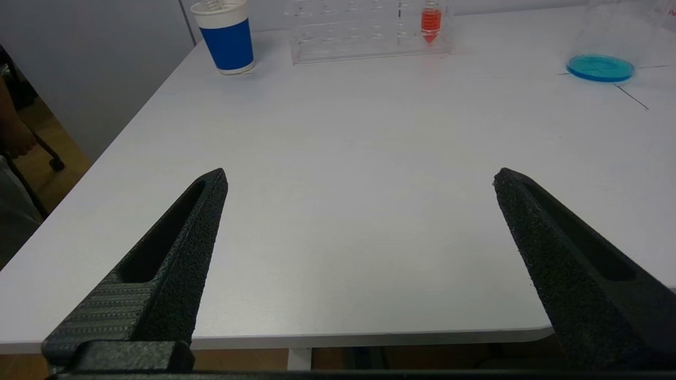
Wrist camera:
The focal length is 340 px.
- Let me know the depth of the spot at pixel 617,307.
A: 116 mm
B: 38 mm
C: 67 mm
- C
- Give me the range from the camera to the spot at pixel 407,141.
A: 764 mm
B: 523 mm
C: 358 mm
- C
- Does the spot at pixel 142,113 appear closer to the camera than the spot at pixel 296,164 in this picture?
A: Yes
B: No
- B
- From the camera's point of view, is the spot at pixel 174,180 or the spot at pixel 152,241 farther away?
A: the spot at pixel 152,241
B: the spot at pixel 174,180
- B
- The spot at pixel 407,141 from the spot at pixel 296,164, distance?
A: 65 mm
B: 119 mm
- B
